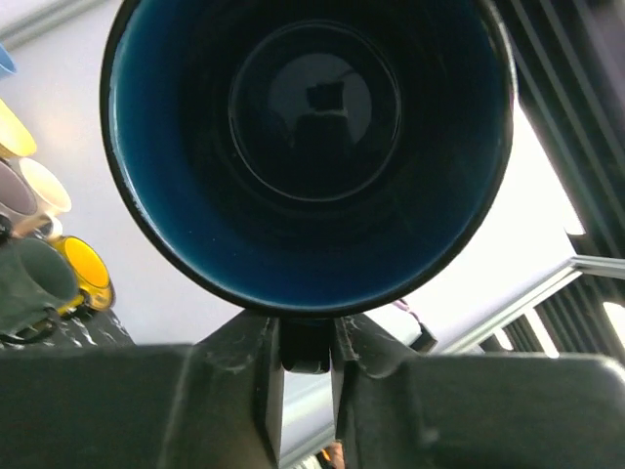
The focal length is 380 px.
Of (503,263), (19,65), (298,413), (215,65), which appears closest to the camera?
(215,65)

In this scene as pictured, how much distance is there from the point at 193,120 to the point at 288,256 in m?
0.05

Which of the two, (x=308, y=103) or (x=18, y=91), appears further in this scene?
(x=18, y=91)

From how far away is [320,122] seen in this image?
141mm

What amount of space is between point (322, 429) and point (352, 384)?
0.86 meters

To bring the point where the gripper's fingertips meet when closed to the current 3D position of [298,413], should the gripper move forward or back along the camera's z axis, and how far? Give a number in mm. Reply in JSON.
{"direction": "forward", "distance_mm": 375}

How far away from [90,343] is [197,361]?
2.171 feet

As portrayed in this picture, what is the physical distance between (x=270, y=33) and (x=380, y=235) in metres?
0.08

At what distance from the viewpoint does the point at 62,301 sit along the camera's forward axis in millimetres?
437

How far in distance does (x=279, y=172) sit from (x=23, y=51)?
0.87 metres

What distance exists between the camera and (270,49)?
133 millimetres

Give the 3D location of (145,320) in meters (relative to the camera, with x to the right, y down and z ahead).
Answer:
(-0.343, 0.169, 0.774)

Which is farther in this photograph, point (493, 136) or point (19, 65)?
point (19, 65)

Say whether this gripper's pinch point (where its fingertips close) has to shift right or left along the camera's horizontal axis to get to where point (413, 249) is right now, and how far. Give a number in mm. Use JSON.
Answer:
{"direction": "right", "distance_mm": 28}

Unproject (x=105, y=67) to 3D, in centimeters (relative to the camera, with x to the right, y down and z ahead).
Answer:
(-4.4, -3.6, 7.9)

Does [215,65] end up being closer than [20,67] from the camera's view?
Yes

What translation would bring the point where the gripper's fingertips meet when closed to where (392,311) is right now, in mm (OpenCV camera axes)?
(103, 75, 342)

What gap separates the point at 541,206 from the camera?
0.91 metres

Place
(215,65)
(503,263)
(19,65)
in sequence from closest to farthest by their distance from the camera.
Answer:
(215,65) < (19,65) < (503,263)

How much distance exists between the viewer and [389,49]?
0.403ft

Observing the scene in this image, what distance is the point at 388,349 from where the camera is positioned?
0.260 feet

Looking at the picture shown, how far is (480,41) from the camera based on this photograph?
0.08 metres

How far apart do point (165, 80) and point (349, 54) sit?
6.5 centimetres

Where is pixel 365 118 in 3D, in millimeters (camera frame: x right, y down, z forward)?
(19, -44, 139)

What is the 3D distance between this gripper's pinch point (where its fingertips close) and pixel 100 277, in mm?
506

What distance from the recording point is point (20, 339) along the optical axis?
0.45 meters

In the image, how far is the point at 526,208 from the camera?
90.2 centimetres
